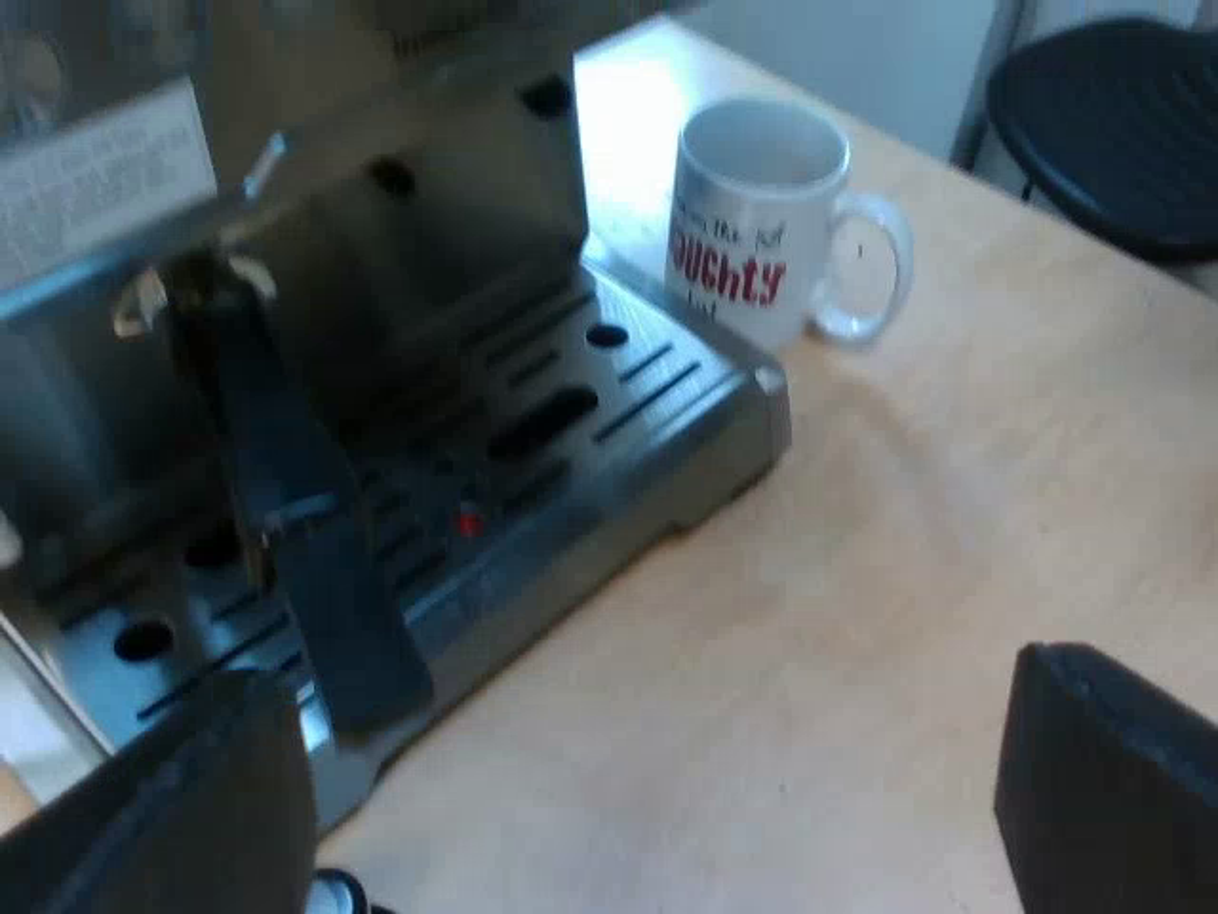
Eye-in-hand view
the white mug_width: 10.9 centimetres
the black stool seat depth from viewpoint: 112.9 centimetres
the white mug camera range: 50.9 centimetres
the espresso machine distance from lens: 45.6 centimetres
